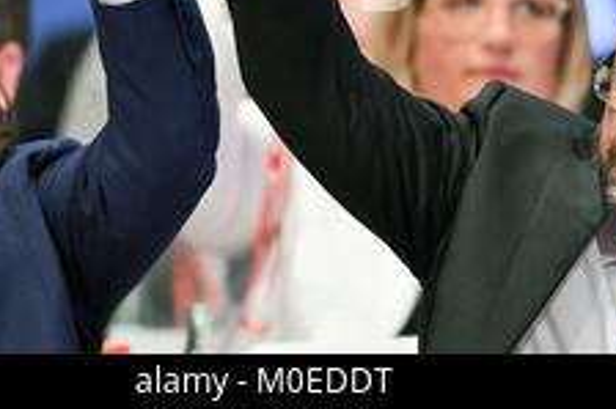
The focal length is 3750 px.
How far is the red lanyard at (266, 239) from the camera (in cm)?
717.2
